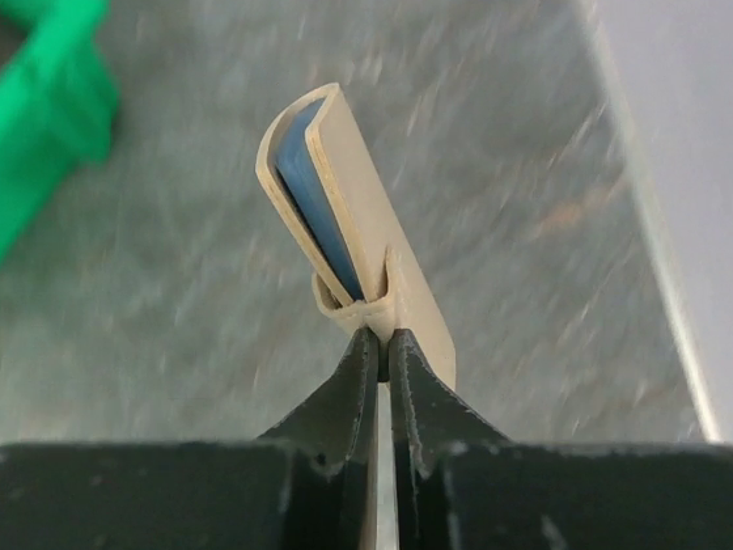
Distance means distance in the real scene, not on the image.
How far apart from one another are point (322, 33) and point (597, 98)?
15.8 centimetres

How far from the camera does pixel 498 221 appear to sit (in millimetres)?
293

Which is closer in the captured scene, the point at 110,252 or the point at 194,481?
the point at 194,481

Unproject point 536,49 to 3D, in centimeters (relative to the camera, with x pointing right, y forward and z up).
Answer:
(9.5, 31.0, 12.6)

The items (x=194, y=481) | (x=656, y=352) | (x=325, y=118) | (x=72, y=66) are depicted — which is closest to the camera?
(x=194, y=481)

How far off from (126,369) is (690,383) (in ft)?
0.956

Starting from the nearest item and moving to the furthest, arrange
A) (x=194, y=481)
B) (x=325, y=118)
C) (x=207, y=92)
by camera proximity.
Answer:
(x=194, y=481) → (x=325, y=118) → (x=207, y=92)

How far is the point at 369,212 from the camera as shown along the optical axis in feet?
0.462

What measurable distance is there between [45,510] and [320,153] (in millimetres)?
104

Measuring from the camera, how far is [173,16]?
0.894 ft

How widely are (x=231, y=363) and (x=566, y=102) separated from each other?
0.226m

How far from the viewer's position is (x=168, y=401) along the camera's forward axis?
0.824ft

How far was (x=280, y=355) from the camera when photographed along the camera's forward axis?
0.862 feet

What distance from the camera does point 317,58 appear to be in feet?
0.933

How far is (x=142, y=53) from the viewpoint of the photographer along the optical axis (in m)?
0.267

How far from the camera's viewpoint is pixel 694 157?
0.294 metres

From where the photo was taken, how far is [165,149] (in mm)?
264

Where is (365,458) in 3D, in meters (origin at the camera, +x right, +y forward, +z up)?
(0.000, 0.067, -0.022)

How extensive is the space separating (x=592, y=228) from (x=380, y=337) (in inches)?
8.27

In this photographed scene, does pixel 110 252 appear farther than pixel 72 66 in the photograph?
Yes

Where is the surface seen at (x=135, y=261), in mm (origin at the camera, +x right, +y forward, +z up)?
(-103, 256, 6)

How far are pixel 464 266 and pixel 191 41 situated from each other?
17.1 cm

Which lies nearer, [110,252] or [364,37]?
[110,252]
